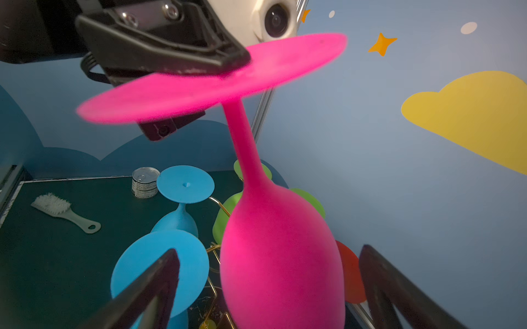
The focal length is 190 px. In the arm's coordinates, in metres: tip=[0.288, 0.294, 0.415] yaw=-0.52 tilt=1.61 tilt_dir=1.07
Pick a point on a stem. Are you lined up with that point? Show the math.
Stem: at (255, 177)
Where the gripper would land if lowered straight down: (262, 256)
Gap right in the image ≈ -0.018 m
Gap up in the image ≈ 0.005 m
Image right, in the arm's axes = (cos(yaw), sin(yaw)) = (cos(-0.52), sin(-0.52)) = (0.868, -0.497)
Image up, in the arm's axes = (-sin(yaw), cos(yaw)) = (0.497, 0.868)
Move = gap right × image right + gap up × image up = -0.018 × (0.868, -0.497) + 0.005 × (0.497, 0.868) = (-0.013, 0.013) m
Target = tip + move = (0.288, 0.294) + (-0.013, 0.013) = (0.275, 0.307) m
Length of the move = √((-0.013)² + 0.013²) = 0.018 m
Lined up (within 0.02 m)? 0.018 < 0.02, so yes
